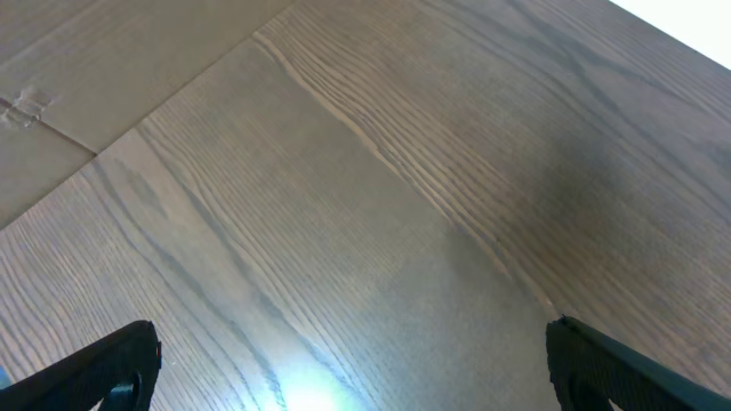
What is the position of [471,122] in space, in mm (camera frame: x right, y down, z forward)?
(120, -97, 430)

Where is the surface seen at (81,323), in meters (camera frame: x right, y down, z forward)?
(-0.313, 0.128, 0.401)

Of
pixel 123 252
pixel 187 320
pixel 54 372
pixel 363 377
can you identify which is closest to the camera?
pixel 54 372

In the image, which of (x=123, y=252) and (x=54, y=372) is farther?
(x=123, y=252)

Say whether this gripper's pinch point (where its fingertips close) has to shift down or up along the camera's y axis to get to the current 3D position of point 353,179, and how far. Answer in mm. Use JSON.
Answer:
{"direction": "up", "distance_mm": 64}

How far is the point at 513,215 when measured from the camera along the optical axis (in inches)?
15.35

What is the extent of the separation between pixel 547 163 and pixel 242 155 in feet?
1.15

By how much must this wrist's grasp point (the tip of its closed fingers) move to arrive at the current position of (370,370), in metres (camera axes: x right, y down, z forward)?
(0.004, 0.124, 0.261)

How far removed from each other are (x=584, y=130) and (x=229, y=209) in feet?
1.35

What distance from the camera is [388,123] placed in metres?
0.44

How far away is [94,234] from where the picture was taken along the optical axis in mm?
433

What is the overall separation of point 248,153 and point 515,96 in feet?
1.07

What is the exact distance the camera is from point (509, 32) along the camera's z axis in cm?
46.4

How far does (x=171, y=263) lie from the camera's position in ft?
1.35

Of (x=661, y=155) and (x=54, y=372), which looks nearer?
(x=54, y=372)

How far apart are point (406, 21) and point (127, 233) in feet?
1.43

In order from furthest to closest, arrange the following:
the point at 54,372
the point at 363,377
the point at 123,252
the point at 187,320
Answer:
1. the point at 123,252
2. the point at 187,320
3. the point at 363,377
4. the point at 54,372

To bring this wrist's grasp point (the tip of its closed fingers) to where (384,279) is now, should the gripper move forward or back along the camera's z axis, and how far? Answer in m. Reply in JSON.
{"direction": "forward", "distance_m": 0.287}

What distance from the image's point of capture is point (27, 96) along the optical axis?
1.252 ft

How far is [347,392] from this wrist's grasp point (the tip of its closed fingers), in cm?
29.5

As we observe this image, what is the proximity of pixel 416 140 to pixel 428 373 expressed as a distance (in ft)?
0.81

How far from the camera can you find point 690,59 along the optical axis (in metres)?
0.43

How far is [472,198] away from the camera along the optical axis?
0.40m

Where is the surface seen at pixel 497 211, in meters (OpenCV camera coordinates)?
(0.137, 0.006, 0.393)

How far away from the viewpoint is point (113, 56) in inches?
16.14

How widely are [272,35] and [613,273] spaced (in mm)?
496

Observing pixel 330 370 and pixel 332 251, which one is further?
pixel 332 251
